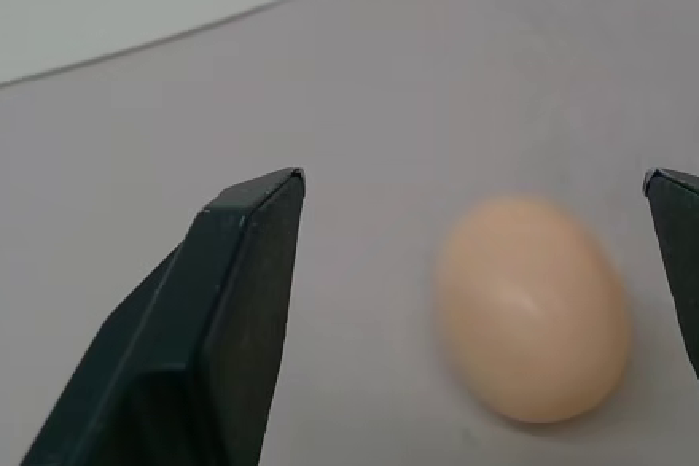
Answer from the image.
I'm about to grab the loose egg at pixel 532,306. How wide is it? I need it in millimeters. Maybe 40mm.
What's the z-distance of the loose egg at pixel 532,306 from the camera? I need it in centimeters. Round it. I'd say 12cm.
